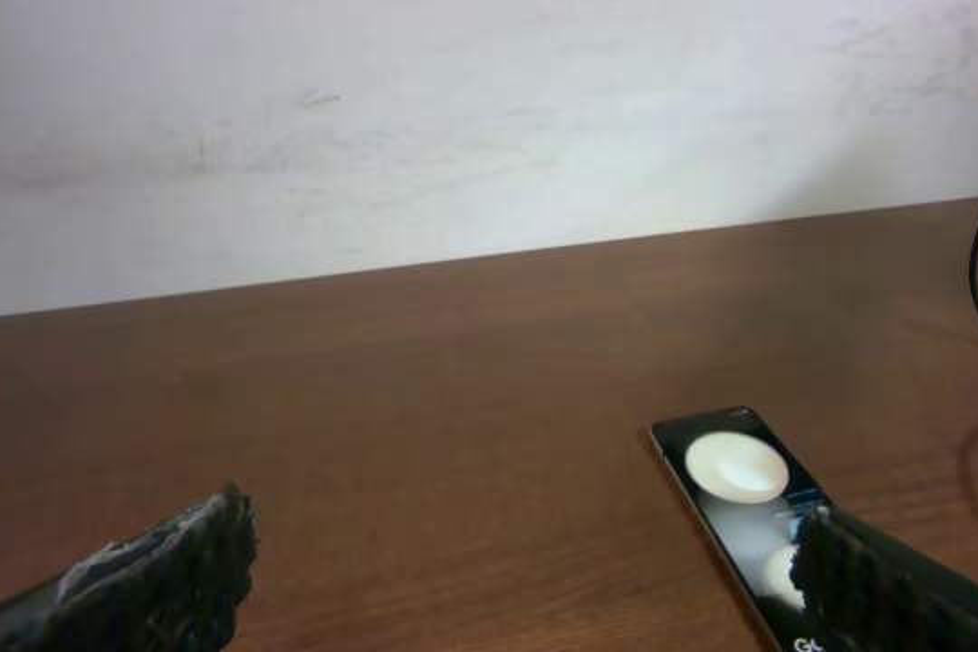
how far forward along the approach axis is the phone at (750, 491) relative to the finger tips
a) 30.2 in
b) 14.5 in
c) 6.9 in
Answer:
c
In order to align with the phone at (750, 491), should the arm translate left or right?
a) left
b) right
Answer:
b
